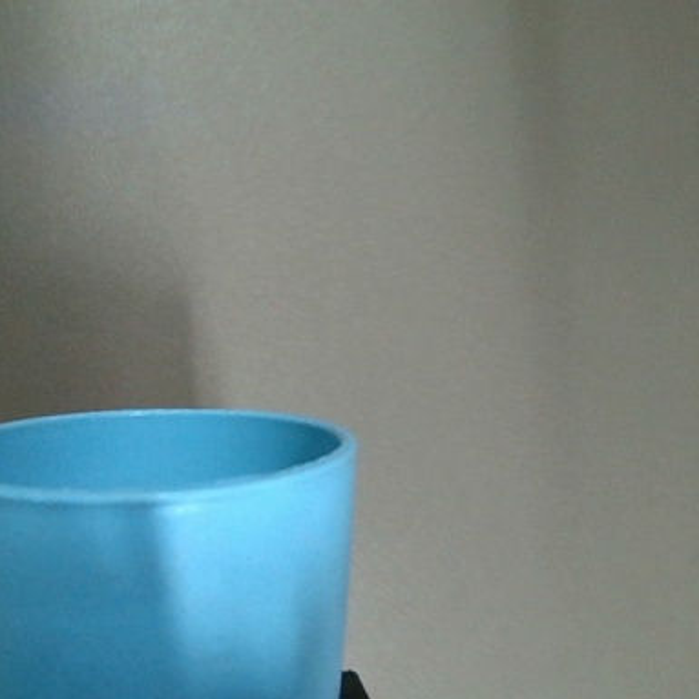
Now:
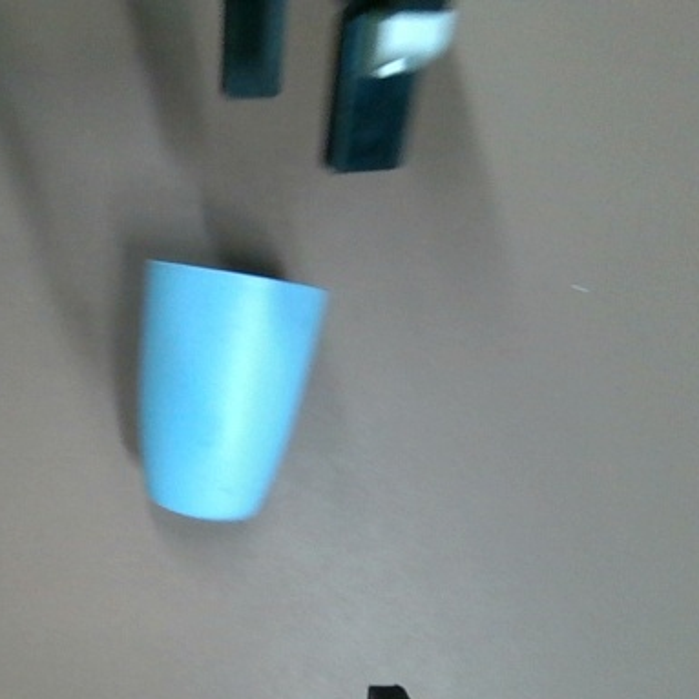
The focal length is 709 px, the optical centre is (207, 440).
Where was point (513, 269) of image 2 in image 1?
out of view
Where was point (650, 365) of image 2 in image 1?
out of view
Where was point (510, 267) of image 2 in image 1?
out of view
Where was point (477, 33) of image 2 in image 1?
out of view
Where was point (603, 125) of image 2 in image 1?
out of view
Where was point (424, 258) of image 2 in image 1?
out of view
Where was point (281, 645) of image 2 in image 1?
out of view
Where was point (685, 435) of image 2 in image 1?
out of view
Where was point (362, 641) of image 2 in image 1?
out of view
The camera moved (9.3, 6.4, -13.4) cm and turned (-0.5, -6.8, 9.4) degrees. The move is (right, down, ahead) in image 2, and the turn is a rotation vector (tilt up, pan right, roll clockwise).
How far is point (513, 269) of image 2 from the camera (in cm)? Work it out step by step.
In image 1: out of view, so can't triangulate
Depth by eye: about 35.1 cm
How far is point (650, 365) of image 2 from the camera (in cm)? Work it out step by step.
In image 1: out of view, so can't triangulate
Depth by eye: about 36.5 cm
